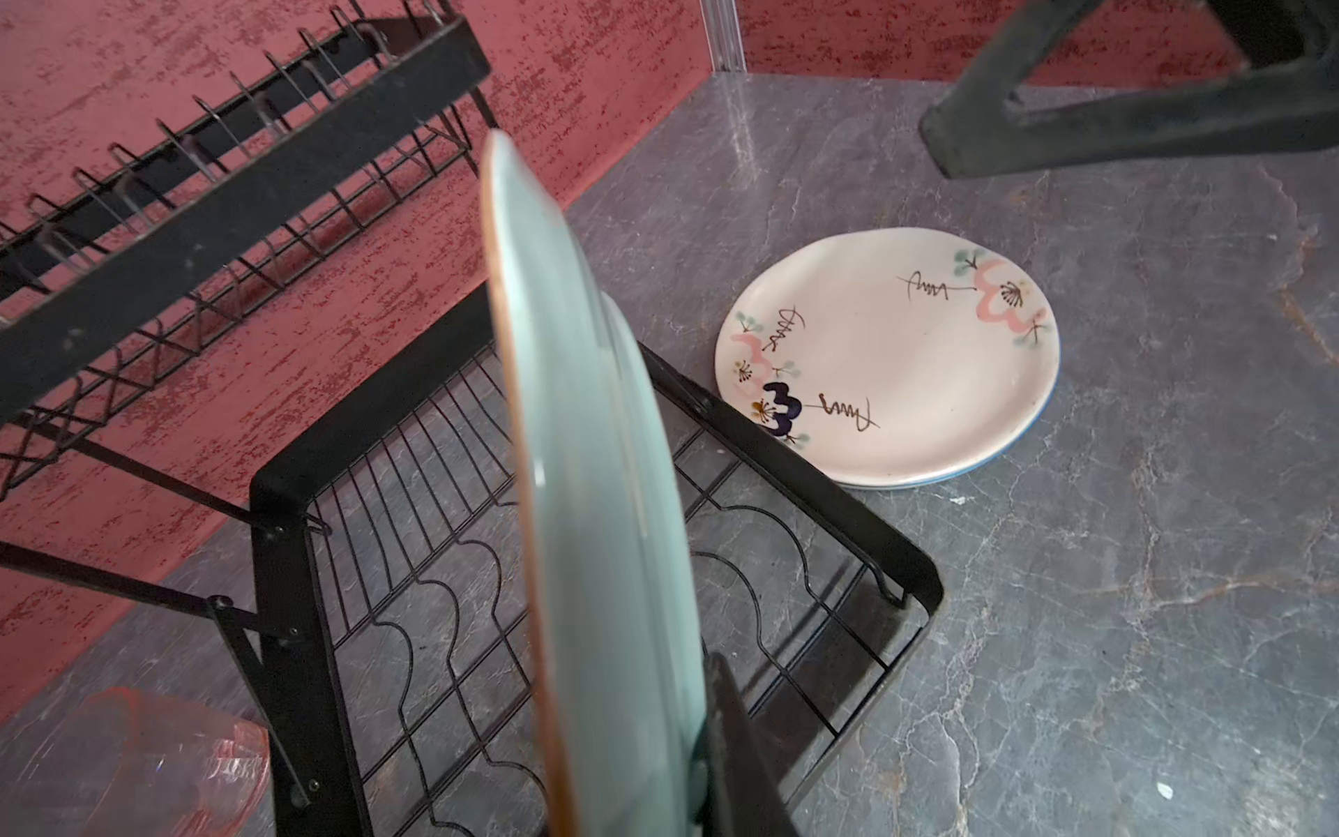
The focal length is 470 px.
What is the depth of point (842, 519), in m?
0.236
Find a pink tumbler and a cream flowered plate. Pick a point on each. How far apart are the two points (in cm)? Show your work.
Pink tumbler: at (138, 761), depth ≈ 24.6 cm
Cream flowered plate: at (891, 363), depth ≈ 30.6 cm
Difference across the image ≈ 46.9 cm
Depth difference = 30.6 − 24.6 = 6.0 cm
Total distance = √(difference across the image² + depth difference²) = √(46.9² + 6.0²) = 47.3 cm
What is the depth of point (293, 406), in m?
0.507
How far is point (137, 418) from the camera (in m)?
0.426
